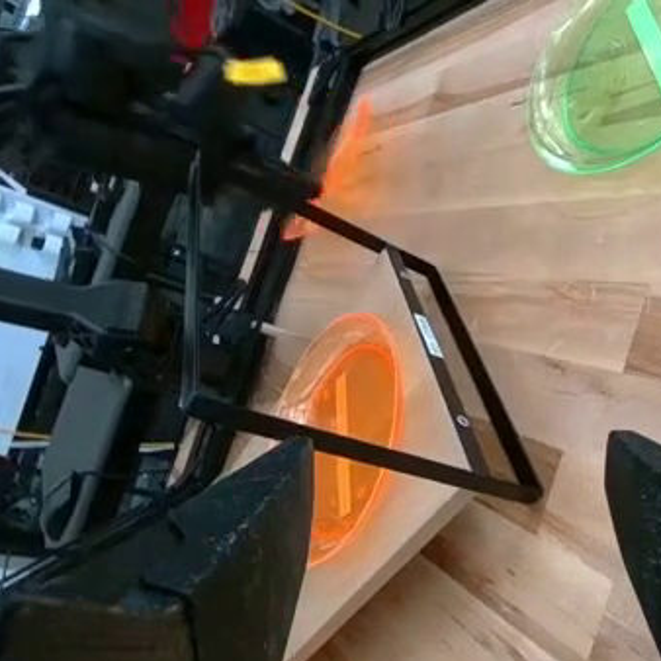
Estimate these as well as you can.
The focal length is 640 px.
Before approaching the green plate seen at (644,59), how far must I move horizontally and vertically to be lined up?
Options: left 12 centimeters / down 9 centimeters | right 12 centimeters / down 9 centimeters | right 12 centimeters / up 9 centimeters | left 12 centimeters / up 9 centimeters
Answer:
right 12 centimeters / up 9 centimeters
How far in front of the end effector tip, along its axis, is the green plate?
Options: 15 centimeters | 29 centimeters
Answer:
29 centimeters
